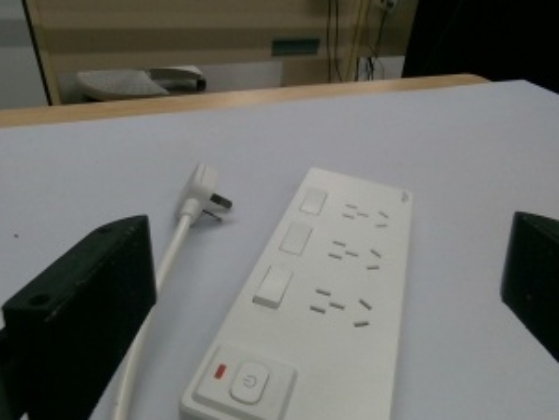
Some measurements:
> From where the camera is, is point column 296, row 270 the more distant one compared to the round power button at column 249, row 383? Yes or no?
yes
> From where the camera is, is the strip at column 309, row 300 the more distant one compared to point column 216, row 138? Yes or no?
no
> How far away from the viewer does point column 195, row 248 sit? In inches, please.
10.9 in
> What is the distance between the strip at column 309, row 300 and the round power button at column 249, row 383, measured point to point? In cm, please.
6.0 cm
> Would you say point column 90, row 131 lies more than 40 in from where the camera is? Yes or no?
no
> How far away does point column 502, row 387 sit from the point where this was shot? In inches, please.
8.3 in
